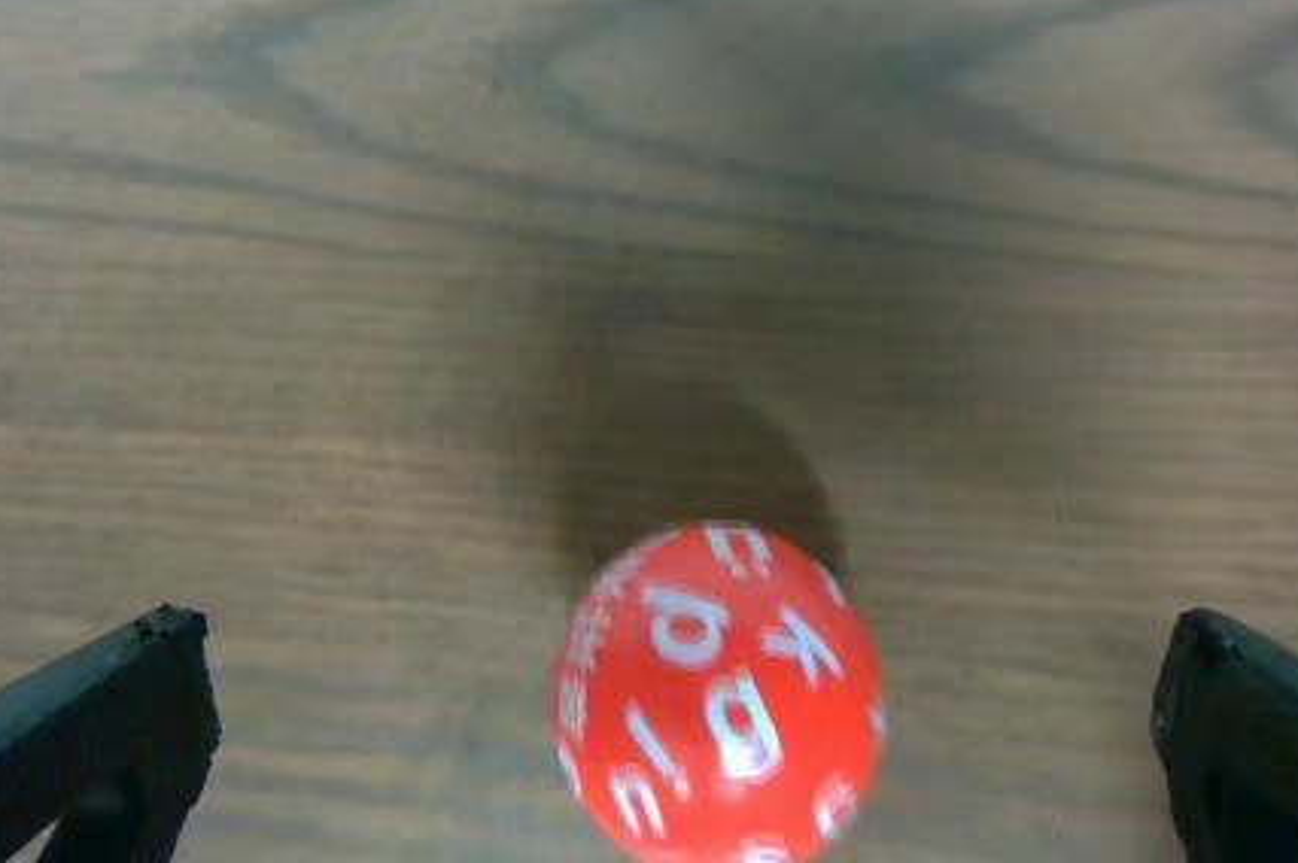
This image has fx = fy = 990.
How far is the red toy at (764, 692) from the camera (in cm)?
17.5
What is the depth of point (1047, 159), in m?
0.267
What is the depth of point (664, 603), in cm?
17.4
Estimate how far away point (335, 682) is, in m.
0.225
